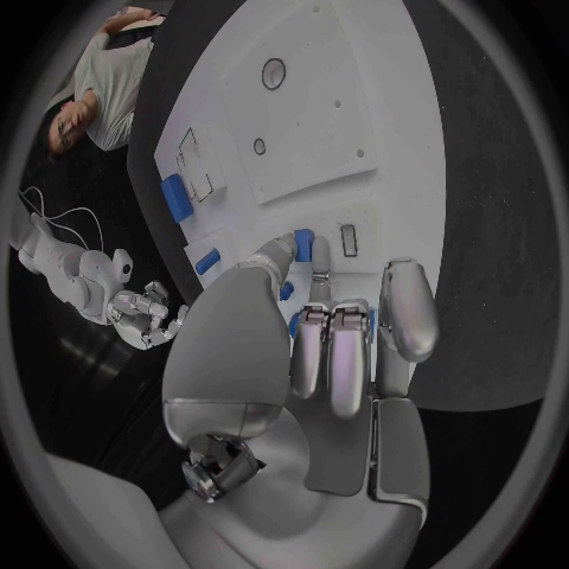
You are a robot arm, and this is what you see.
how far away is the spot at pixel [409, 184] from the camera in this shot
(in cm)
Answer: 8 centimeters.
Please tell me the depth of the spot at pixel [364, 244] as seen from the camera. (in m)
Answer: 0.12 meters.
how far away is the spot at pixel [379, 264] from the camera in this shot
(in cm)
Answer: 12 centimeters.
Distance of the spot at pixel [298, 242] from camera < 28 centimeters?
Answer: Yes.
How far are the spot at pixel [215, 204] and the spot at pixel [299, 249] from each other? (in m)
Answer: 0.14 meters.
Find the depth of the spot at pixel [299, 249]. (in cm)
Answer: 14 centimeters.
